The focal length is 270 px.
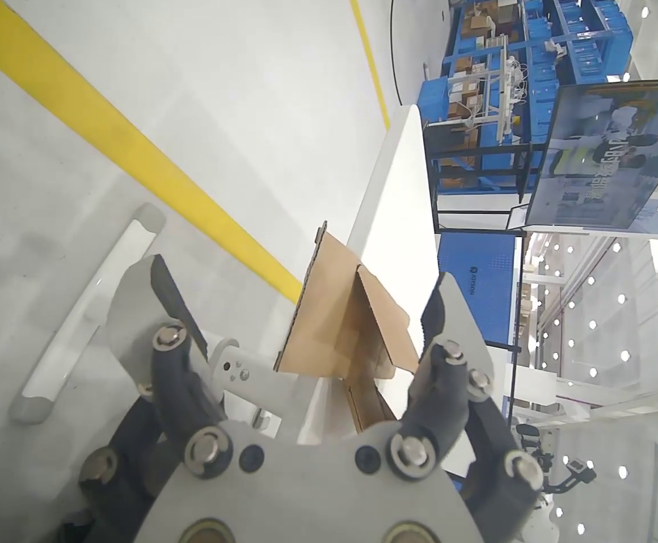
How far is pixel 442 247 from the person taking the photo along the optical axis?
405.0 cm

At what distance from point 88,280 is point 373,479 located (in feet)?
2.227

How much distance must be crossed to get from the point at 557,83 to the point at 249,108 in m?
3.682

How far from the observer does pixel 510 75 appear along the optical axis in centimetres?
222.2

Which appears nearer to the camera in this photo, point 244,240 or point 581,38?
point 244,240

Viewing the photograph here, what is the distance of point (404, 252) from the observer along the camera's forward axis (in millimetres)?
302

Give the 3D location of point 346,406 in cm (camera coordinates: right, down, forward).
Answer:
(1.3, 9.5, 19.2)

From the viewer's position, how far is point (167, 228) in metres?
0.656

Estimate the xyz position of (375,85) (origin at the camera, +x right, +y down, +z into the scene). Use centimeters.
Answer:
(30.3, -120.6, 173.3)

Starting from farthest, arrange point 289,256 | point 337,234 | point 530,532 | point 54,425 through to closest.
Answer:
point 337,234 > point 289,256 > point 530,532 > point 54,425

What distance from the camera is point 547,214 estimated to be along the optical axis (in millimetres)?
2544

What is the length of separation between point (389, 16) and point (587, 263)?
17.506 ft

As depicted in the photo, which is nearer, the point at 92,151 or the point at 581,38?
the point at 92,151

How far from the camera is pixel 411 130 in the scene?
262 millimetres

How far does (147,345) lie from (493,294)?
13.100 ft

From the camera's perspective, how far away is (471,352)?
9.5 centimetres

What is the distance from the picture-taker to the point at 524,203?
2.818 m
